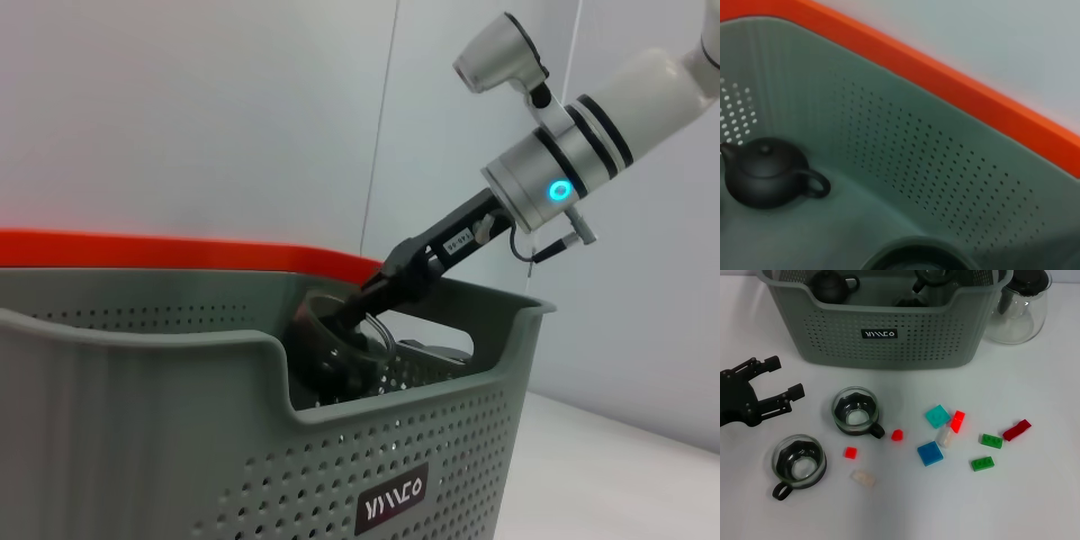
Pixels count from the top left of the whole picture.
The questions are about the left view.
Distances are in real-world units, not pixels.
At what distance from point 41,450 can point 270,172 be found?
384mm

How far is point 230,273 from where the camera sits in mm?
562

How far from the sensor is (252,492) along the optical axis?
10.66 inches

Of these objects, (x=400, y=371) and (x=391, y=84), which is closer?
(x=400, y=371)

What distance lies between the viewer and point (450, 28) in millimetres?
730

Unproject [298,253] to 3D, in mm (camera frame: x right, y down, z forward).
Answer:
(-48, -19, 606)

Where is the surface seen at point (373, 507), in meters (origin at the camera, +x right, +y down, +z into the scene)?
(0.010, 0.112, 0.330)

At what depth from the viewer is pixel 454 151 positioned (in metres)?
0.788

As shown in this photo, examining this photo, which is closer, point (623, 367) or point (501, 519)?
point (501, 519)

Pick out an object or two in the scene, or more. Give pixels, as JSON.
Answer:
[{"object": "dark-rimmed teacup", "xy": [339, 343]}]

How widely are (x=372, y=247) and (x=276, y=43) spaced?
0.755ft

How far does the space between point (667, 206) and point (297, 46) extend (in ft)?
1.829

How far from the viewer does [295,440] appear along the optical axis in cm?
28.0

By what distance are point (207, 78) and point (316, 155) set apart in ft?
0.437

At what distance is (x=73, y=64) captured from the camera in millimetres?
444

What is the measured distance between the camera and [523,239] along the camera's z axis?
964 millimetres

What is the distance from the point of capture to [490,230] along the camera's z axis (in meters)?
0.480

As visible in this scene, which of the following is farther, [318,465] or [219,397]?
[318,465]
